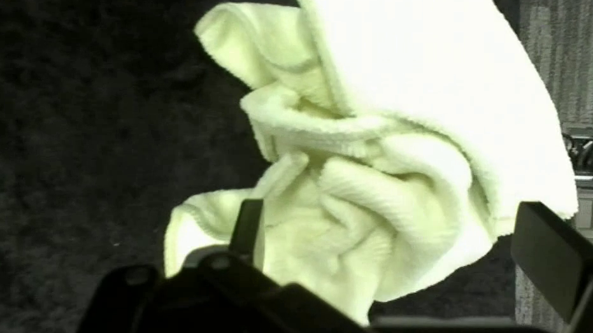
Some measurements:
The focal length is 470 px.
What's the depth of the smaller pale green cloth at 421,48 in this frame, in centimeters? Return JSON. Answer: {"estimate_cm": 19.2}
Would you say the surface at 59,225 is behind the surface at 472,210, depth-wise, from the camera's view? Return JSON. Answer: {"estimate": true}
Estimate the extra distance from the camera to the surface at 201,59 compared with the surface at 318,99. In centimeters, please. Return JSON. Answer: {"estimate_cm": 4.4}
